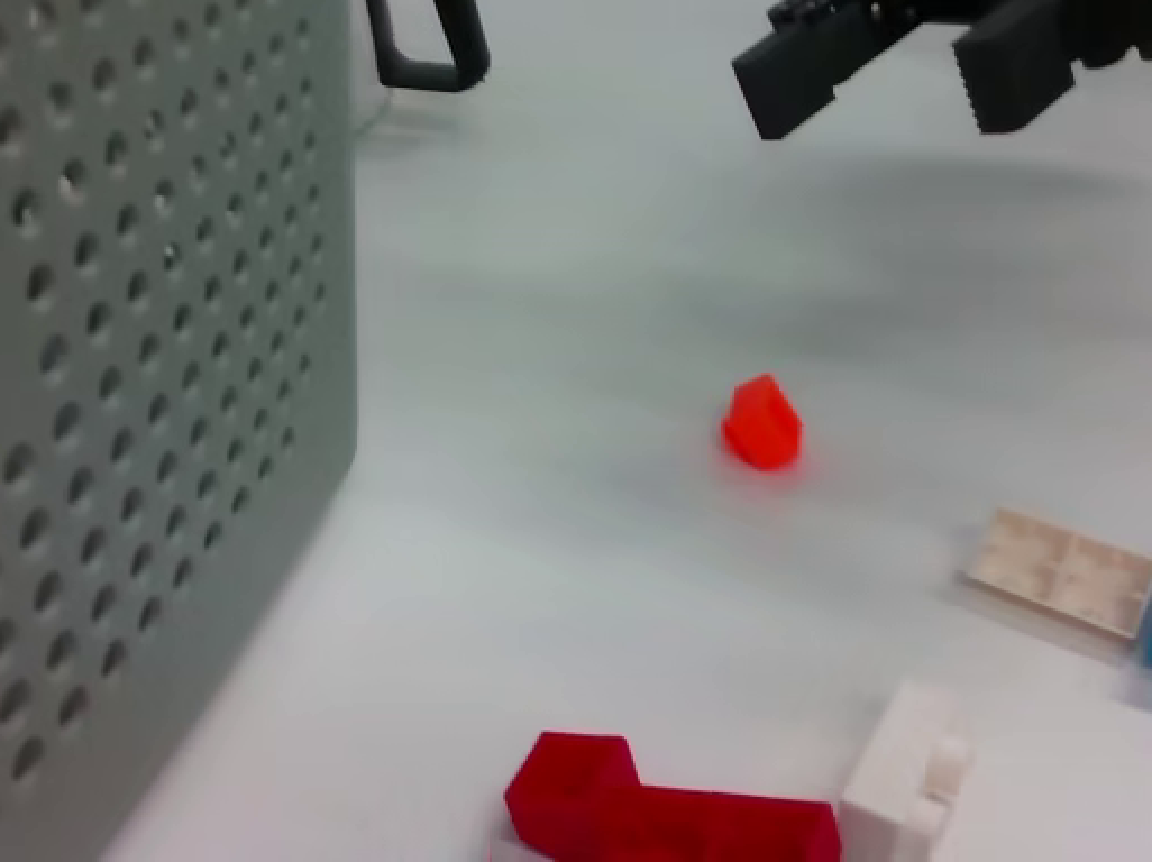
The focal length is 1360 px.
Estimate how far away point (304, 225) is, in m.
0.248
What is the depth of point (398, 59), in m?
0.496
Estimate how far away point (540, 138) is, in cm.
50.0
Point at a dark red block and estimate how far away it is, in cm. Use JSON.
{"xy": [569, 771], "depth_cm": 21.9}
